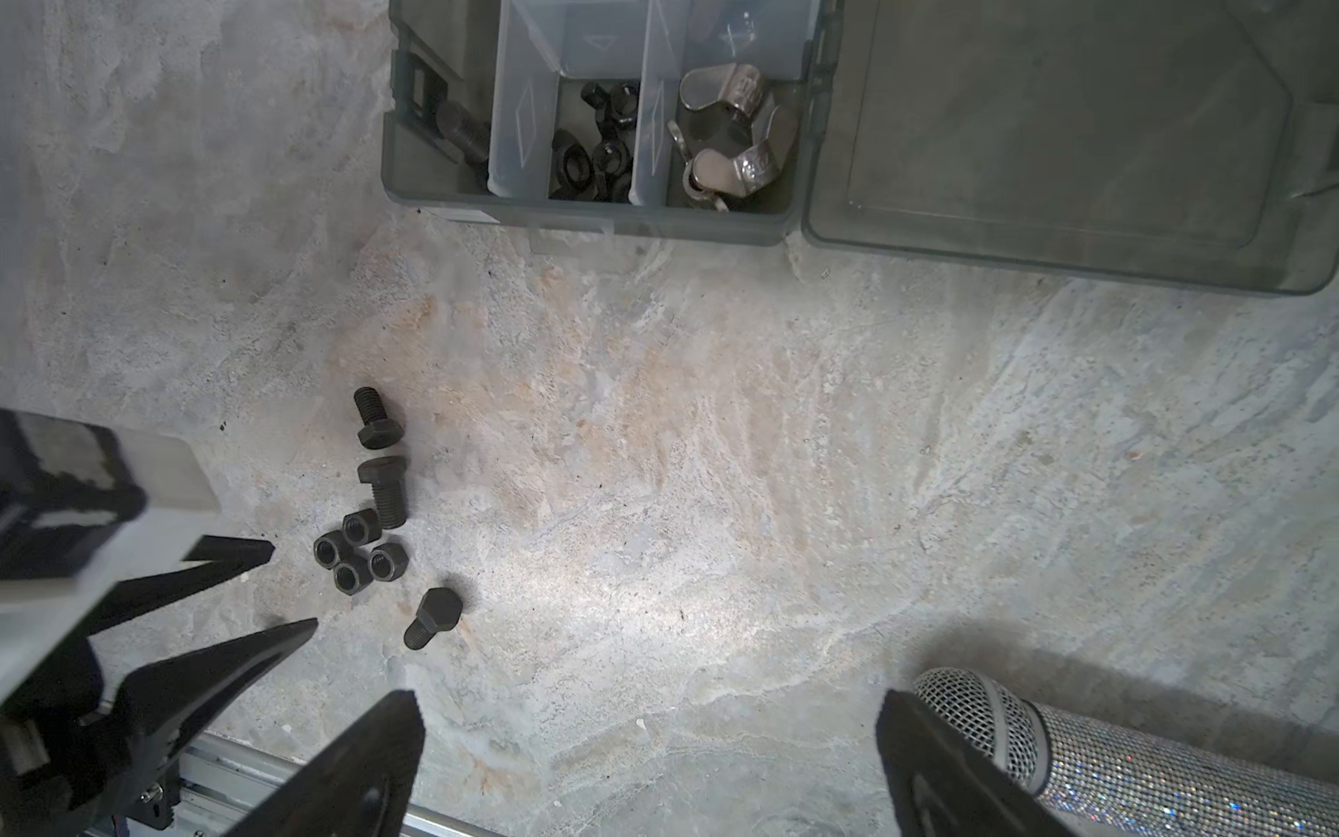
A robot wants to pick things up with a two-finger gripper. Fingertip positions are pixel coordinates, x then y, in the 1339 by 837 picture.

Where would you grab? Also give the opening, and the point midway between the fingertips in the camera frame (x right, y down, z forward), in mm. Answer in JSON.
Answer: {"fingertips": [[421, 633], [476, 573]], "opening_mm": 60, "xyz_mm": [-129, 94, 304]}

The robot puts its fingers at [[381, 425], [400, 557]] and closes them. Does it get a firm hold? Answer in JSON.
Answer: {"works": false, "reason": "blocked"}

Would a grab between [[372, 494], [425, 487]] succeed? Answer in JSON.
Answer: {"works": true}

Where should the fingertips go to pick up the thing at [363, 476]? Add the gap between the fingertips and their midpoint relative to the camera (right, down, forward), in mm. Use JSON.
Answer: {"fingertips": [[349, 468], [439, 506]], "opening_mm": 70, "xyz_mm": [-164, 23, 304]}

